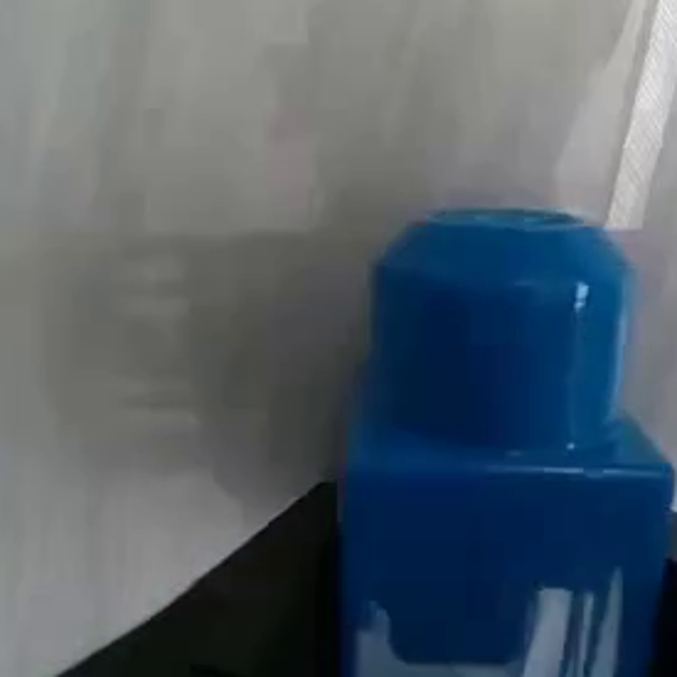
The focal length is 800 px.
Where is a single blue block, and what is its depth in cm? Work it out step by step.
Location: (503, 505)
Edges: (340, 500), (670, 506)
Span in the image = √((670 − 340)² + (506 − 500)²) = 330 px
Real span ≈ 3.0 cm
Distance from the camera = focal length × real span / span in the image = 800 × 3.0 / 330 = 7.3 cm
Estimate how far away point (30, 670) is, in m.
0.116
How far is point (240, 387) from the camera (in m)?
0.100
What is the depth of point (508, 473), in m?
0.071
